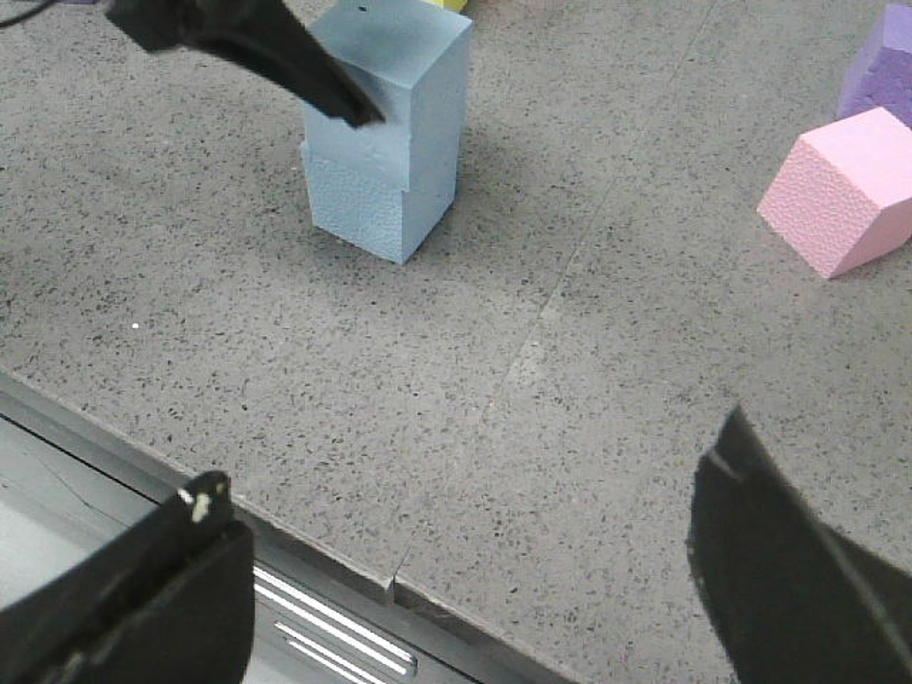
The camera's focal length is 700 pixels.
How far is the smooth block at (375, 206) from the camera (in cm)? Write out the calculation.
Actual span ≈ 7.4 cm
Edges: (309, 196), (441, 217)
Span in the image = sqrt((441 - 309)^2 + (217 - 196)^2) = 134 px
Depth = focal length * actual span / span in the image = 700 * 7.4 / 134 = 38.7 cm
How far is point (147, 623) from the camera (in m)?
0.08
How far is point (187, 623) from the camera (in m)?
0.09
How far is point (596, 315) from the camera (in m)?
0.38
